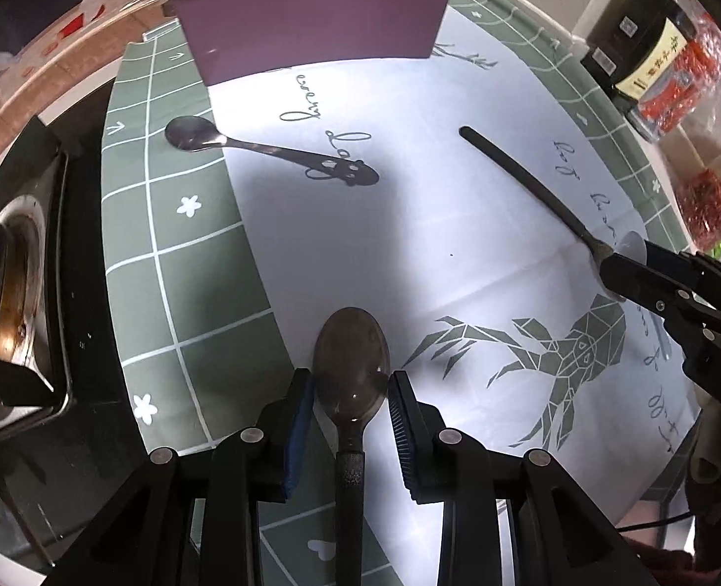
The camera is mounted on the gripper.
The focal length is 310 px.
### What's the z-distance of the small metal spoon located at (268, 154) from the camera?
Approximately 15.4 cm.

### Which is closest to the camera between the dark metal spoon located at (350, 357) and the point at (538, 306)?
The dark metal spoon located at (350, 357).

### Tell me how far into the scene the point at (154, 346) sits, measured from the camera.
Approximately 11.6 cm.

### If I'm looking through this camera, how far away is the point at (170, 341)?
Approximately 11.9 cm.

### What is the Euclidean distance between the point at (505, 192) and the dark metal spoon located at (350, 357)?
Approximately 13.5 cm.

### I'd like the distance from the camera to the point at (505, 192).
Approximately 16.4 cm.

